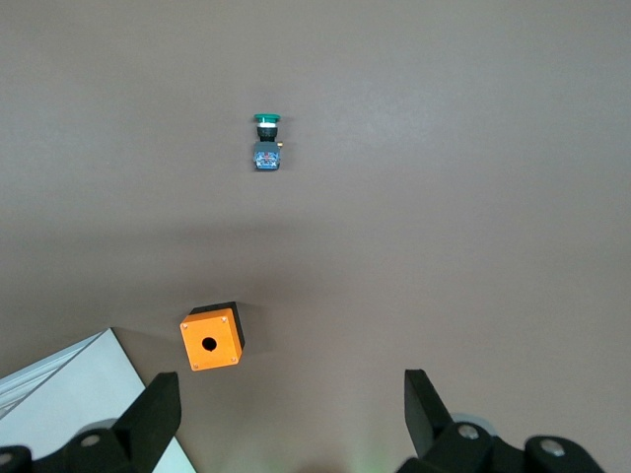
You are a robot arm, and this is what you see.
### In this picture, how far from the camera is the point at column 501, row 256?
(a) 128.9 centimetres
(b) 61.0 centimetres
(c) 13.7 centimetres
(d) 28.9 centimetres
b

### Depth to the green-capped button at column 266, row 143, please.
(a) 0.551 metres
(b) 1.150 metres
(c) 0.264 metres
a

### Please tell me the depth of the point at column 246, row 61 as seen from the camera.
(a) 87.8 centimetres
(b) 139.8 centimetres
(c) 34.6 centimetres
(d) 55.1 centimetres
d

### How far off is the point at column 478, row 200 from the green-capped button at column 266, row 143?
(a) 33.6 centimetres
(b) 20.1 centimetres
a

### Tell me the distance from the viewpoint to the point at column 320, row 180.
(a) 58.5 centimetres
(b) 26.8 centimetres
a

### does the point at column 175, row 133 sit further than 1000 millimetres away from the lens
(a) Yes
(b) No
b

